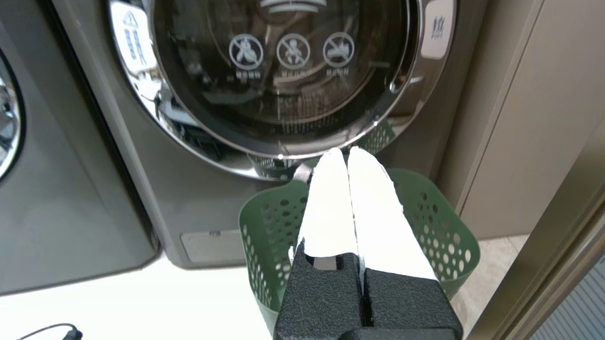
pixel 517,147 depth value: 29.1 inches
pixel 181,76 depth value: 22.0 inches
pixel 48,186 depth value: 27.1 inches
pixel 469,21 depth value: 22.3 inches
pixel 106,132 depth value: 26.9 inches
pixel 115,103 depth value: 23.2 inches
